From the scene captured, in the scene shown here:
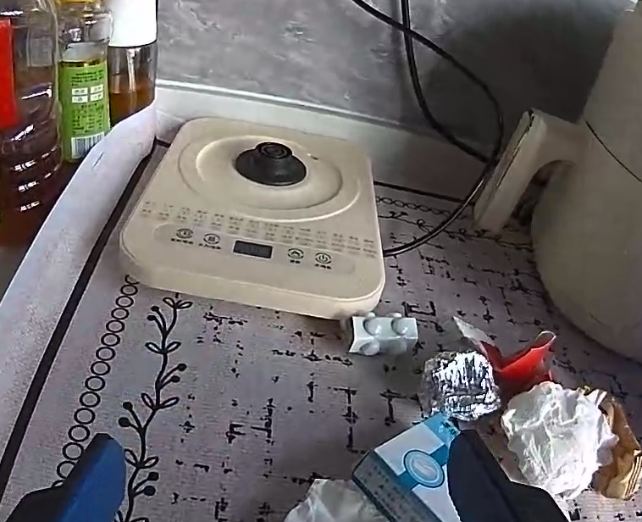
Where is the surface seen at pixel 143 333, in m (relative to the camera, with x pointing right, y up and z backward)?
(-0.104, -0.042, -0.291)

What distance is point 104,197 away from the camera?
14.46 inches

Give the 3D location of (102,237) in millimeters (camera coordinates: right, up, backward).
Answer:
(-154, 18, -347)

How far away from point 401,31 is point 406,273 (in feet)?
0.73

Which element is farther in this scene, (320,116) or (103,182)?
(320,116)

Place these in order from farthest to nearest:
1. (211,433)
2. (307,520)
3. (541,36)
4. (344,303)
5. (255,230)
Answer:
(541,36) → (255,230) → (344,303) → (211,433) → (307,520)

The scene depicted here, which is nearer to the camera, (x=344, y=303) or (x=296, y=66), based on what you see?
(x=344, y=303)

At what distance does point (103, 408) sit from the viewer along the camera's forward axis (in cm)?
24.5

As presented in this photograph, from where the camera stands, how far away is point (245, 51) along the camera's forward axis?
0.45 metres

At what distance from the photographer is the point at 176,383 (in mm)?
269

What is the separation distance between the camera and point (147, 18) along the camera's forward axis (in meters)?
0.37

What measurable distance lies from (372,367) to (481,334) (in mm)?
70

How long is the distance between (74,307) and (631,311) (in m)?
0.39

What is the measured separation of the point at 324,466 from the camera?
0.25 meters

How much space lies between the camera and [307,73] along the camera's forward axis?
0.47m

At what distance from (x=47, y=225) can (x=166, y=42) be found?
0.24m

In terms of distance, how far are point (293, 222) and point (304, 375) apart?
11.6cm

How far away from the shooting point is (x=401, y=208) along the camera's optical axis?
1.538 feet

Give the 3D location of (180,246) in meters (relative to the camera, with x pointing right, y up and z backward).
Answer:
(-0.087, 0.010, -0.316)

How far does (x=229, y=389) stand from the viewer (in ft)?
0.90

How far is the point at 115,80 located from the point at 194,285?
199 millimetres

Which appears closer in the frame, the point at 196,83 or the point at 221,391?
the point at 221,391

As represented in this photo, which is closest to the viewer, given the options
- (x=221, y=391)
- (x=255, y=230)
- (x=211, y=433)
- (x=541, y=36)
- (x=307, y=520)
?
(x=307, y=520)
